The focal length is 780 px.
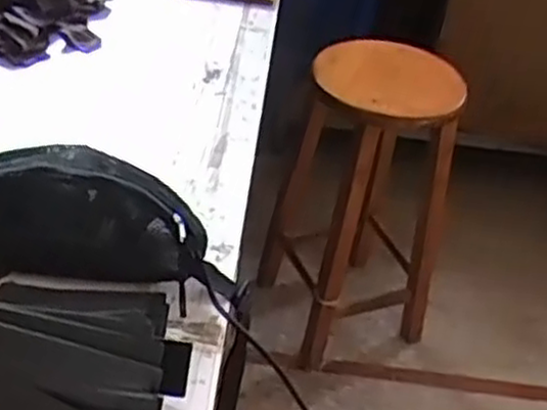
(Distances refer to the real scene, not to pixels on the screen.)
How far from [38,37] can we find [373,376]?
1.012 m

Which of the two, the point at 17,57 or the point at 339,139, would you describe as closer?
the point at 17,57

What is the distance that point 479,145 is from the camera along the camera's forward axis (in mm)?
2081

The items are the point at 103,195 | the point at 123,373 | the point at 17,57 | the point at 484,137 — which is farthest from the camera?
the point at 484,137

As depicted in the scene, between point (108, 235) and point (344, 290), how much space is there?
1307mm

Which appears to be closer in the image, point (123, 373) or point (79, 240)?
point (123, 373)

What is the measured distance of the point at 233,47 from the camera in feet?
3.628

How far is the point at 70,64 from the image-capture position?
1023 mm

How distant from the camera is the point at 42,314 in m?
0.610

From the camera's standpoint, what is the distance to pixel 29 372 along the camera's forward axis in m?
0.591

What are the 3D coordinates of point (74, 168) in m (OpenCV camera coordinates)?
(-0.181, -0.033, 0.706)

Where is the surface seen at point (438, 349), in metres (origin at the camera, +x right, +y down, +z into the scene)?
(0.368, 0.323, 1.751)

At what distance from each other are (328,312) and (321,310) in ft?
0.060

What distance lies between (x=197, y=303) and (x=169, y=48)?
465 millimetres

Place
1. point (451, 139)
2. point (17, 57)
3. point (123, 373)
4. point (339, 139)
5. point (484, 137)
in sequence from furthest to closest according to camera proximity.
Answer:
point (339, 139)
point (484, 137)
point (451, 139)
point (17, 57)
point (123, 373)

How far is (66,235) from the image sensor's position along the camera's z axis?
72.8 cm

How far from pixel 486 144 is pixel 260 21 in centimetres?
107.6

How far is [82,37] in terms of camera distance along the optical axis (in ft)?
3.532

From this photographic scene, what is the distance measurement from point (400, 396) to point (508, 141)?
0.774 meters

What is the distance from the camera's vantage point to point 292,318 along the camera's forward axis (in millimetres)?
1754

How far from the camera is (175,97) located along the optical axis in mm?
1006

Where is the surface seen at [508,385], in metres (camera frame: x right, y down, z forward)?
(0.507, 0.390, 1.687)
